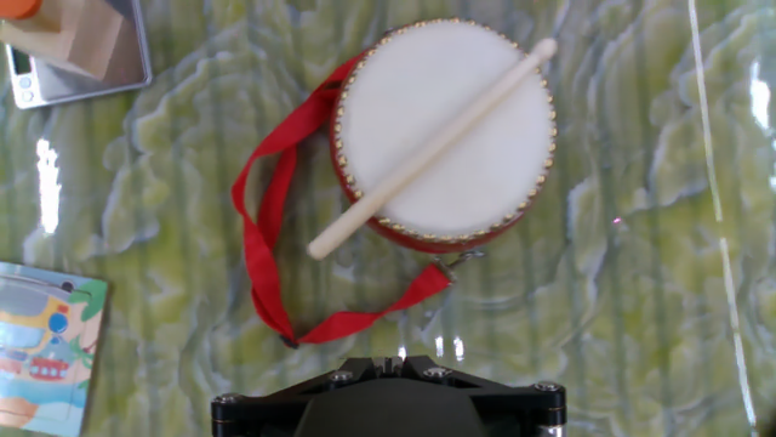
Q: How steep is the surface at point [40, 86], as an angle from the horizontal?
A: 1°.
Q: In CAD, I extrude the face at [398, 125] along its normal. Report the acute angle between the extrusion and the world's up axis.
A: 3°.
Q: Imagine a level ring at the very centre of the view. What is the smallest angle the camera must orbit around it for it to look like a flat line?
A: 89°.
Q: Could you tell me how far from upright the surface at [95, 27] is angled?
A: 3°.
